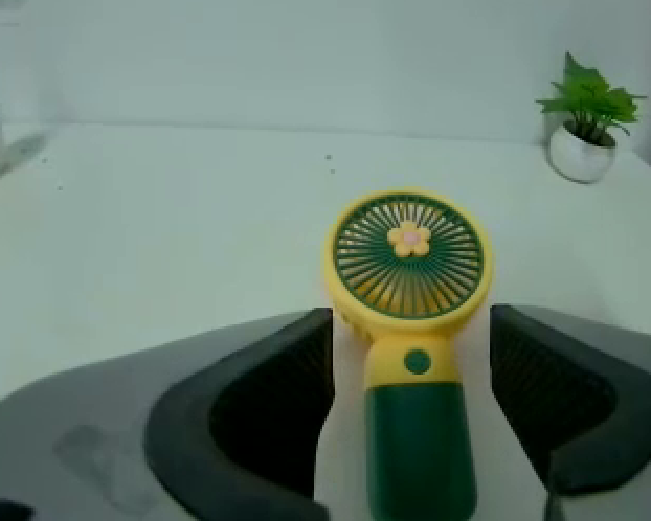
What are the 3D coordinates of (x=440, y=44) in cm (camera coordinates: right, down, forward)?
(8.6, -16.8, 19.7)

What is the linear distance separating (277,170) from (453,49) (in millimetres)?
173

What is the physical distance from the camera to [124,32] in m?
0.22

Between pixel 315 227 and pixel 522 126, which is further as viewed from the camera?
pixel 522 126

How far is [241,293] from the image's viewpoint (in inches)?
7.03

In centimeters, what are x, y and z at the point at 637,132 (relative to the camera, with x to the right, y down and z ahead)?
(34.2, -11.8, 22.1)

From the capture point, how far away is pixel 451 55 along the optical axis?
0.20 meters

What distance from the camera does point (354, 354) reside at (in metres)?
0.16

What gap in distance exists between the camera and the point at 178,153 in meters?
0.26

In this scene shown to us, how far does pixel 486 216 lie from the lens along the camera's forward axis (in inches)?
7.93

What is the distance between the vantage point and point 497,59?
0.20 m

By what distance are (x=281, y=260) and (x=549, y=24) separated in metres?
0.28

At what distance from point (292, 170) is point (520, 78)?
0.21m

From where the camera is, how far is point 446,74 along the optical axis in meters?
0.21

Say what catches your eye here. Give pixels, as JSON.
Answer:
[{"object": "fan", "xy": [405, 358]}]

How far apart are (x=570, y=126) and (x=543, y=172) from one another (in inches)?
1.90

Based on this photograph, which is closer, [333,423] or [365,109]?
[333,423]

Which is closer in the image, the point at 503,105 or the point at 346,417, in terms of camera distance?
the point at 346,417
